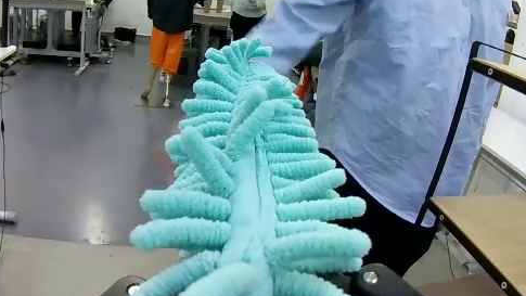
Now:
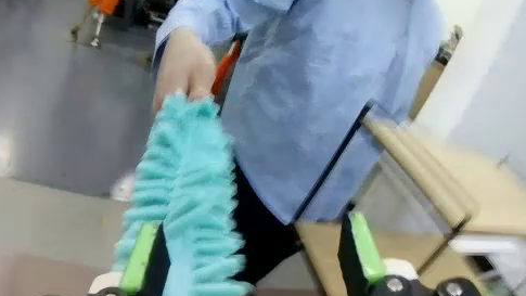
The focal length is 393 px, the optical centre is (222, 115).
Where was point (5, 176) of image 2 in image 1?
[101, 243]
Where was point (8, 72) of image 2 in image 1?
[85, 145]
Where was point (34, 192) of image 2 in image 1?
[131, 255]
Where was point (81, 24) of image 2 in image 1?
[150, 88]
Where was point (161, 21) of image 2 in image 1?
hidden
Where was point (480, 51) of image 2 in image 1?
out of view
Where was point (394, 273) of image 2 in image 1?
on the gripper
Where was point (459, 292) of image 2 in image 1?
on the gripper
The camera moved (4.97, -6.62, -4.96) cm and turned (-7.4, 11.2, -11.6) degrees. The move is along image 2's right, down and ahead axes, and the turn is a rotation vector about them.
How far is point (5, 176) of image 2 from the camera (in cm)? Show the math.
In image 1: (101, 243)
Lens distortion: too large to triangulate
Estimated depth: about 175.7 cm
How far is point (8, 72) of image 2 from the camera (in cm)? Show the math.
In image 1: (85, 145)
Lens distortion: too large to triangulate
Estimated depth: about 256.1 cm
